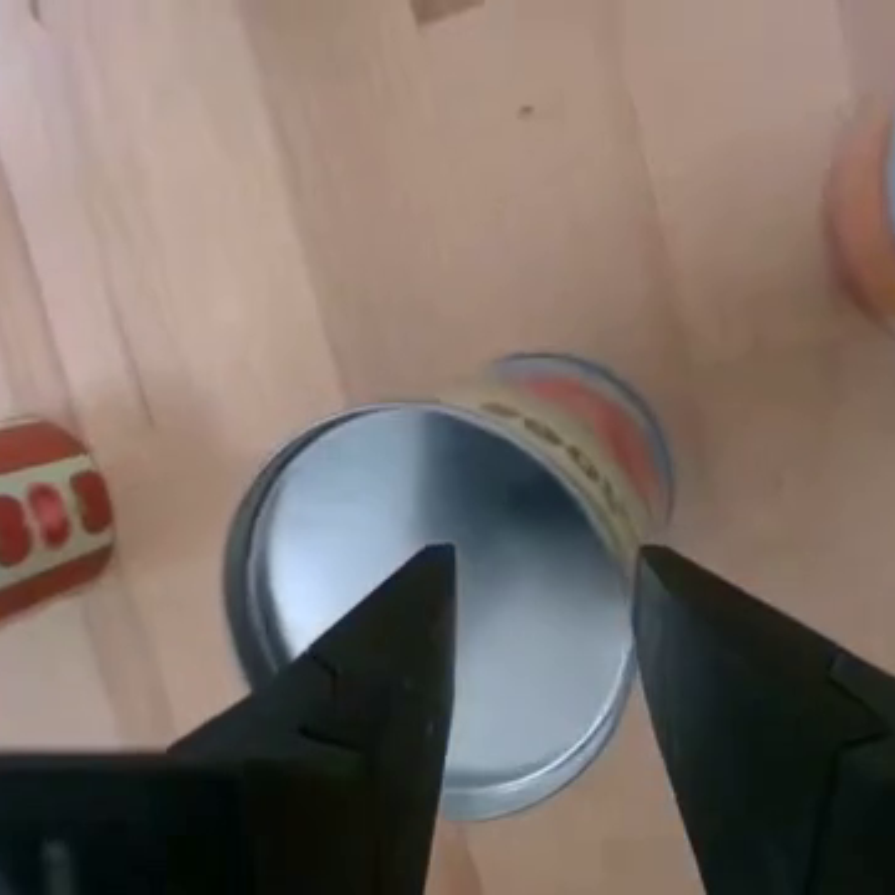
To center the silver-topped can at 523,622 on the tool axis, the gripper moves 0.5 cm to the left and 1.0 cm down.
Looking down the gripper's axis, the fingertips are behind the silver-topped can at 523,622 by 0.6 cm.
